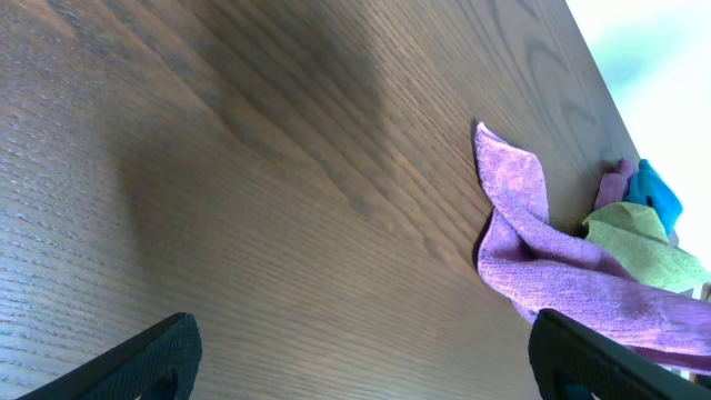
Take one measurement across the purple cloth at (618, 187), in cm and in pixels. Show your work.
Real size: about 3.8 cm
Edge pixels: (601, 182), (628, 190)
Apparent size = sqrt((628 - 601)^2 + (190 - 182)^2) = 28 px
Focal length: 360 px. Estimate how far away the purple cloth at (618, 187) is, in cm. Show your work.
Distance from the camera = focal length * real size / apparent size = 360 * 3.8 / 28 = 48.9 cm
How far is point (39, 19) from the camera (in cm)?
14.1
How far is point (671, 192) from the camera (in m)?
0.505
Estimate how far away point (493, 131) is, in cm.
34.3
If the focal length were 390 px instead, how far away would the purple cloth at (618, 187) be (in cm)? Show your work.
Distance from the camera = focal length * real size / apparent size = 390 * 3.8 / 28 = 52.9 cm
